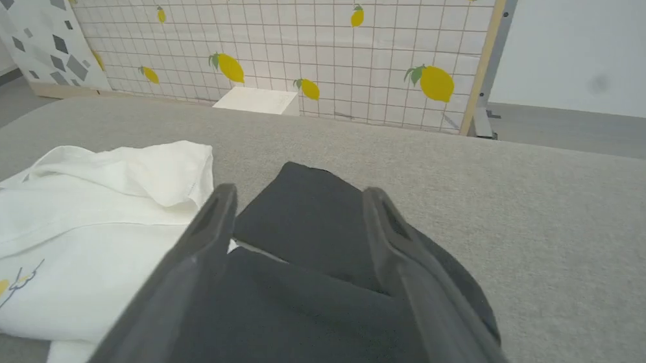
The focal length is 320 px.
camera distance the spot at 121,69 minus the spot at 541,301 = 813 mm.
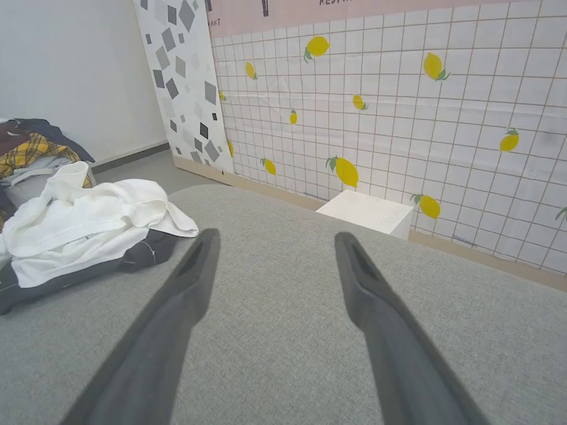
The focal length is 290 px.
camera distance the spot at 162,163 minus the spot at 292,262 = 1403 mm.
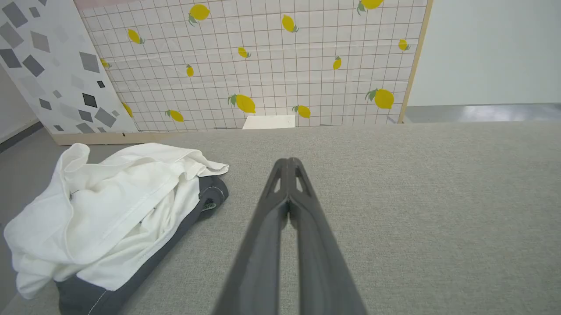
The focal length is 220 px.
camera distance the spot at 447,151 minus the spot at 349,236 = 102 mm.
